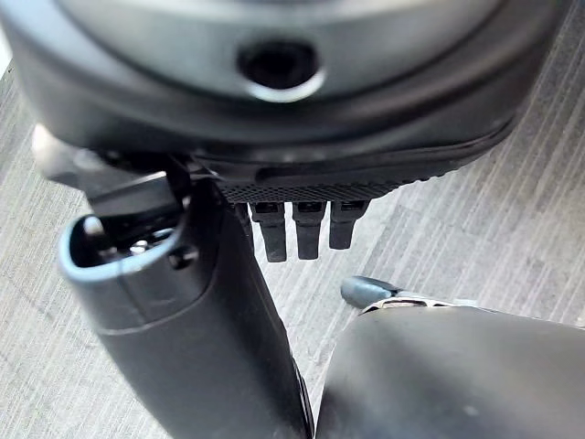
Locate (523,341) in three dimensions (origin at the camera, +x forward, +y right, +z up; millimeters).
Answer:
(109, 92, -44)

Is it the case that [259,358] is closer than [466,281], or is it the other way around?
[259,358]

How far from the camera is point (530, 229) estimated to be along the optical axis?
1.789 feet

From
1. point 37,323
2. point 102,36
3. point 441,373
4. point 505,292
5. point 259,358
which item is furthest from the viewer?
point 37,323

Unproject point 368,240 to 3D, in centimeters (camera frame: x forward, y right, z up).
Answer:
(62.3, 17.5, -2.3)

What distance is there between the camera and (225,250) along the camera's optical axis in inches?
2.40

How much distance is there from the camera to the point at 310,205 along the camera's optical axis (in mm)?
127

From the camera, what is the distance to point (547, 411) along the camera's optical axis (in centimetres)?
7.1

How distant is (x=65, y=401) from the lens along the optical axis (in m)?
0.687

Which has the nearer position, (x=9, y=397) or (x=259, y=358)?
(x=259, y=358)

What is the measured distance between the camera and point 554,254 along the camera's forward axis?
53.2 cm

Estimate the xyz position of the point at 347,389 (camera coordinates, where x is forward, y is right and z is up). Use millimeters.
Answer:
(106, 22, -61)

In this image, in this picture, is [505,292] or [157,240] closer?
[157,240]

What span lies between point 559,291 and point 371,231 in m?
0.367

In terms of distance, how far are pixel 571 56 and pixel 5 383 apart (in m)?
1.640

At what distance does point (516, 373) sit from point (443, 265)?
55.1cm

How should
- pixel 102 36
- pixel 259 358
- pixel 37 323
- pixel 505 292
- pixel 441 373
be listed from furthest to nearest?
pixel 37 323, pixel 505 292, pixel 441 373, pixel 259 358, pixel 102 36

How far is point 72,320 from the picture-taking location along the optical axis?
695 millimetres

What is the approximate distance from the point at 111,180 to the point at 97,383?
833mm

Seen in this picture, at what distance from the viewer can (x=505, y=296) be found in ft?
1.796

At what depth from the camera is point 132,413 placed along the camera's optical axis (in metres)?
0.616

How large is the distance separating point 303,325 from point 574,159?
0.652 metres

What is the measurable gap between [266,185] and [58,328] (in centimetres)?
91.0
